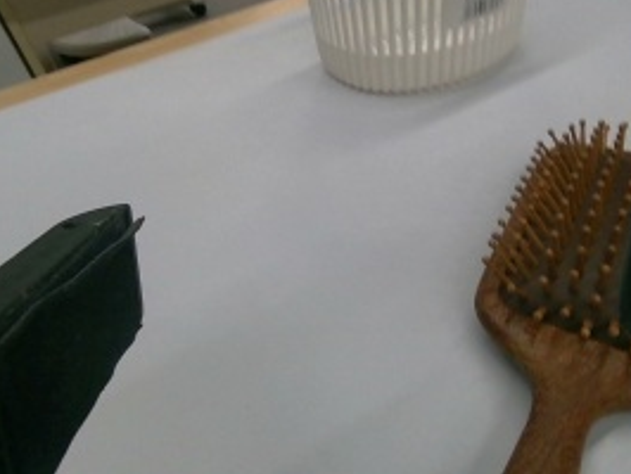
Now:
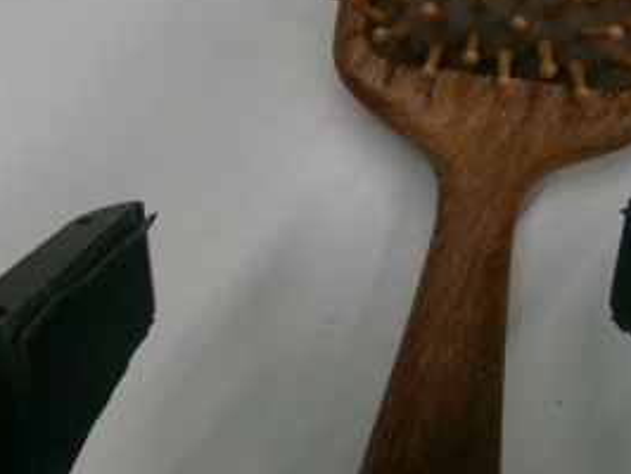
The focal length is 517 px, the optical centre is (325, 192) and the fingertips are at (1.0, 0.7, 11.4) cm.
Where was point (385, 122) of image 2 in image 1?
[501, 347]
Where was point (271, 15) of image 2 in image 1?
[437, 269]
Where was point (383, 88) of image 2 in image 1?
[504, 325]
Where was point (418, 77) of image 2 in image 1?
[528, 324]
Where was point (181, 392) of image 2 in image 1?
out of view
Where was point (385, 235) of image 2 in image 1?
[487, 429]
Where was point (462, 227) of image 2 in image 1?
[547, 423]
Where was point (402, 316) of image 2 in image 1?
out of view
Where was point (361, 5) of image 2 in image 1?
[500, 273]
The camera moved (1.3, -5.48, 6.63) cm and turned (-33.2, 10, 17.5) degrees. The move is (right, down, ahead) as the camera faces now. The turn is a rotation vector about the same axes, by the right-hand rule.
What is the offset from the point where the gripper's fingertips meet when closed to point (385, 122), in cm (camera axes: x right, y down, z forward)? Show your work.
Match in image 1: (501, 347)
Lens distortion: small
With the camera's turn undone = (501, 347) rotated by (33.2, -10, -17.5) degrees = (398, -4)
Parallax in y = -4 - 122 = -126 px
Pixels from centre = -4 - 192 = -196 px
Depth = (focal length × move down - pixels from centre × move ahead) / parallax = (517 × (-5.48) - (-196) × 6.63) / (-126) = (-2833.16 - (-1299.48)) / (-126) = -1533.68 / (-126) = 12.2 cm
Right of the camera = (x - centre x) × depth / focal length = (385 - 325) × 12.2 / 517 = 1.4 cm
Down from the camera = (y - centre y) × depth / focal length = (122 - 192) × 12.2 / 517 = -1.7 cm
Offset = (right, down, depth) - fingertips = (1.4, -1.7, 12.2) - (1.0, 0.7, 11.4) = (0.4, -2.4, 0.8) cm
Between the fingers? no
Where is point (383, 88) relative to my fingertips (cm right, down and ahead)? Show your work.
Match in image 1: (504, 325)
Lens distortion: small
With the camera's turn undone = (504, 325) rotated by (33.2, -10, -17.5) degrees = (397, -27)
Parallax in y = -27 - 88 = -115 px
Pixels from centre = -27 - 192 = -219 px
Depth = (focal length × move down - pixels from centre × move ahead) / parallax = (517 × (-5.48) - (-219) × 6.63) / (-115) = (-2833.16 - (-1451.97)) / (-115) = -1381.19 / (-115) = 12.0 cm
Right of the camera = (x - centre x) × depth / focal length = (383 - 325) × 12.0 / 517 = 1.3 cm
Down from the camera = (y - centre y) × depth / focal length = (88 - 192) × 12.0 / 517 = -2.4 cm
Offset = (right, down, depth) - fingertips = (1.3, -2.4, 12.0) - (1.0, 0.7, 11.4) = (0.3, -3.1, 0.6) cm
Between the fingers? no
